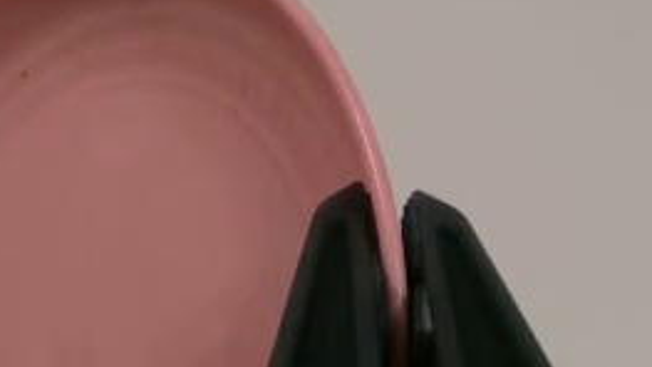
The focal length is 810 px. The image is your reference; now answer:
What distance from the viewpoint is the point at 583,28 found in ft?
1.63

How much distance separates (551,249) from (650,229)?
48 millimetres

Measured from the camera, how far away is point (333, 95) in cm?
12.1

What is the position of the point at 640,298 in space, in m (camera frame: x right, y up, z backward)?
(0.129, -0.048, -0.328)

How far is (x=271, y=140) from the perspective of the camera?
0.14 m

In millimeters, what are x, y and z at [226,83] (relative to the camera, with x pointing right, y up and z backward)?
(-19, 18, -151)

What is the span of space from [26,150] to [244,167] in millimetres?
59

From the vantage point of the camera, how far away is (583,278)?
33.8cm

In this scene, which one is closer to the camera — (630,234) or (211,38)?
(211,38)

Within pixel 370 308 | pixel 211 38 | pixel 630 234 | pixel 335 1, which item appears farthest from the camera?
pixel 335 1

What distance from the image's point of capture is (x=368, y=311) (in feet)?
0.31

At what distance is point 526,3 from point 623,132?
0.468ft

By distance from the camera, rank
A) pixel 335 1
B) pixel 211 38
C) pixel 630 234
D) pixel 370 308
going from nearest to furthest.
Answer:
pixel 370 308 → pixel 211 38 → pixel 630 234 → pixel 335 1

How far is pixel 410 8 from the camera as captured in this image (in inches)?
20.58

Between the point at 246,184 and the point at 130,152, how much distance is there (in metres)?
0.03

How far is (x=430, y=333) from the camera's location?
9.4cm

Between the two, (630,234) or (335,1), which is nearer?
(630,234)

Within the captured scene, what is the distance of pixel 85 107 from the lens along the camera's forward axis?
0.17 m

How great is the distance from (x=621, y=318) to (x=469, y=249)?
0.800 feet

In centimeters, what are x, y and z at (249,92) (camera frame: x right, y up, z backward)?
(-1.4, 1.6, -14.7)

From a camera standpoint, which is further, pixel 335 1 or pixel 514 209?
pixel 335 1

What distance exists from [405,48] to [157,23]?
1.111 ft

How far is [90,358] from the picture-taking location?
0.16m
